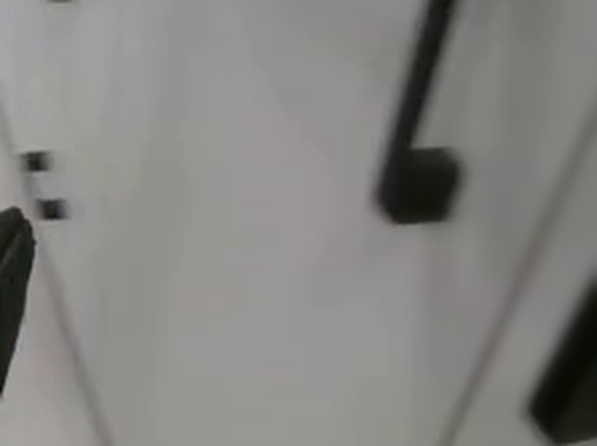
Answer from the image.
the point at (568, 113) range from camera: 20.4 centimetres
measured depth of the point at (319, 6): 31.6 centimetres
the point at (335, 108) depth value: 31.4 centimetres
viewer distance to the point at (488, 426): 24.9 centimetres
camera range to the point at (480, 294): 24.6 centimetres
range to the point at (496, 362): 24.2 centimetres
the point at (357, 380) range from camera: 32.6 centimetres
